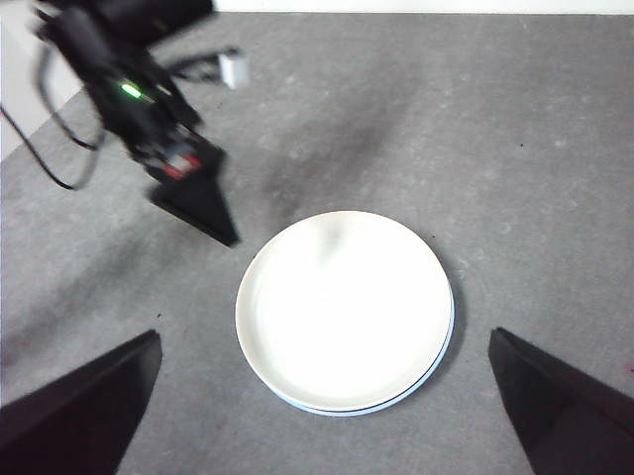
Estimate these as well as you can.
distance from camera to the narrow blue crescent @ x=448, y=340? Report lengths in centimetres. approximately 38.7 cm
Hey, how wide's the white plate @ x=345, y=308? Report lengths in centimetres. approximately 20.8 cm
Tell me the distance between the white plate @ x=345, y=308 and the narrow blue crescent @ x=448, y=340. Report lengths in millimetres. approximately 105 mm
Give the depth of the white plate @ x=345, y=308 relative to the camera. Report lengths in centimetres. approximately 44.4 cm
